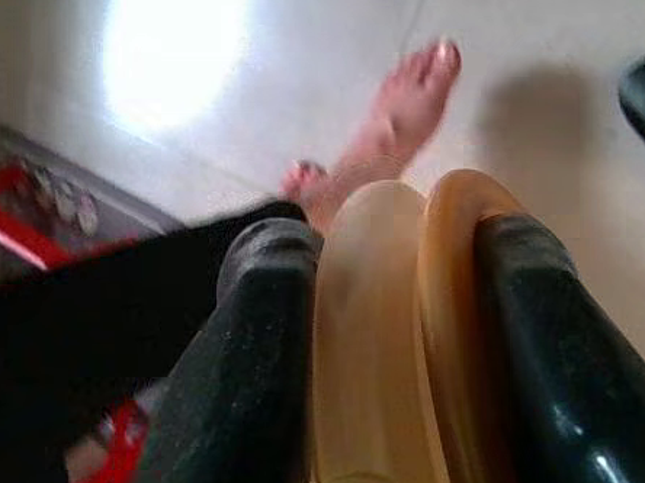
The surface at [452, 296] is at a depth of 7.6 centimetres.
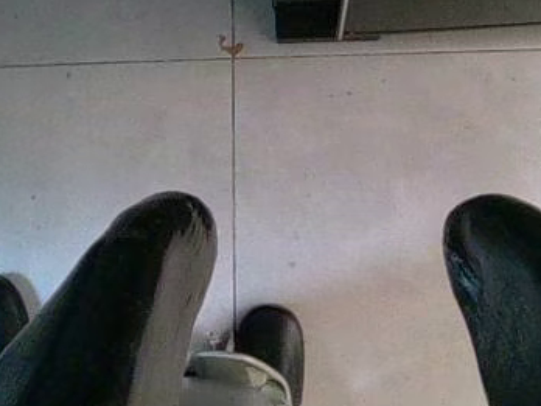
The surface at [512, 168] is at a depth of 63.8 centimetres.
